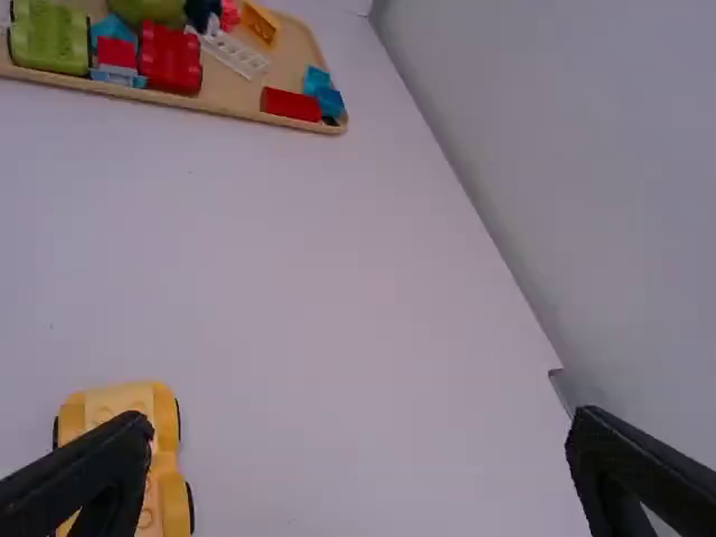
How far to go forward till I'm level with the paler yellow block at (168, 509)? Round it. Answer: The paler yellow block at (168, 509) is 0.07 meters ahead.
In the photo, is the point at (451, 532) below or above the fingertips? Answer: In the photo, the point at (451, 532) is below the fingertips.
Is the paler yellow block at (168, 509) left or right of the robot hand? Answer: From what I can see, left.
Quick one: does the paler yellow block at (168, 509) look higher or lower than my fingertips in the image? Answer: In the image, the paler yellow block at (168, 509) appears lower than the fingertips.
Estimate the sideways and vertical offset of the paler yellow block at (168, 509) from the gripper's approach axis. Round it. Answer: The in-plane displacement from the gripper axis to the paler yellow block at (168, 509) amounts to 0.10 meters left and 0.13 meters down.
